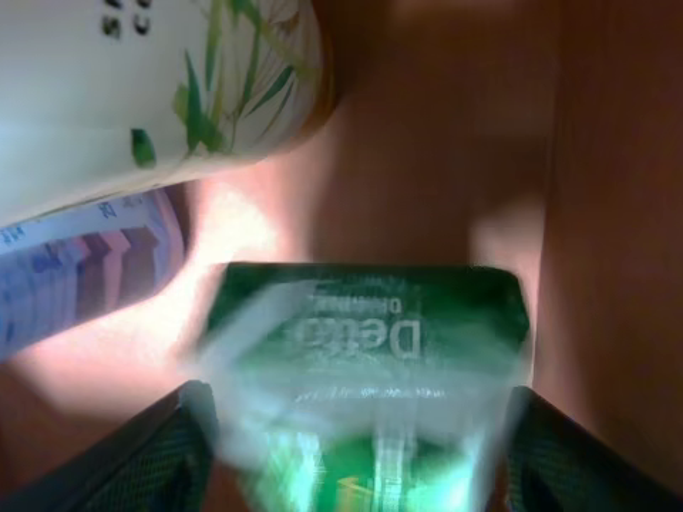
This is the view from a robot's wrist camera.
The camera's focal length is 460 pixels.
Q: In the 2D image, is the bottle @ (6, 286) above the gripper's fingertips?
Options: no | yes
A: yes
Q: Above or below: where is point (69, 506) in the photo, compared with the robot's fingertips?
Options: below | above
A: below
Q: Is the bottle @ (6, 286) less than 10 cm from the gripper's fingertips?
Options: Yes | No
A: Yes
